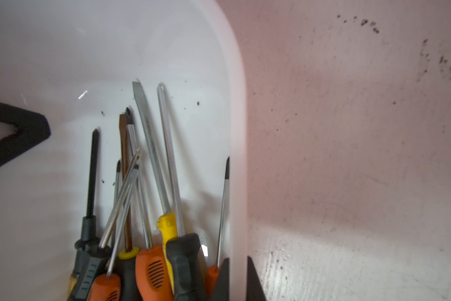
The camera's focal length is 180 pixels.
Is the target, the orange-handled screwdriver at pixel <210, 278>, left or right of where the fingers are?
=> left
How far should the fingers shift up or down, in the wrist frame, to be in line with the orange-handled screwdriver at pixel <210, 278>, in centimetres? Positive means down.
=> 3.4
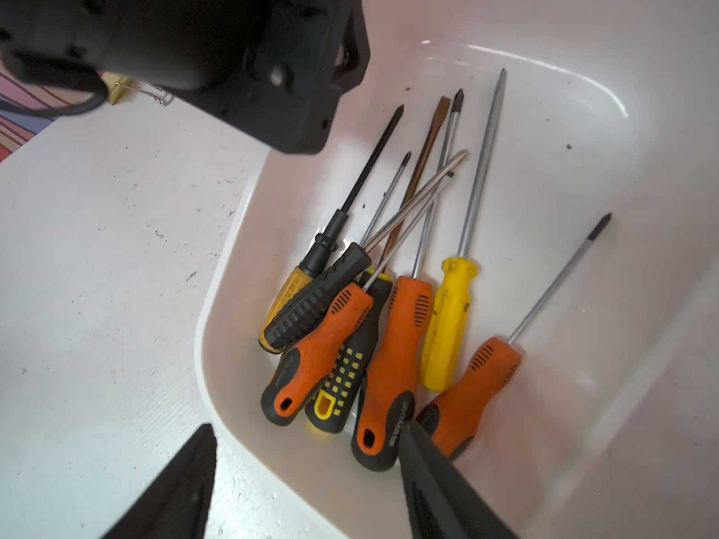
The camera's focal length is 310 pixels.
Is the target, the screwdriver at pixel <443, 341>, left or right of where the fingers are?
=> right
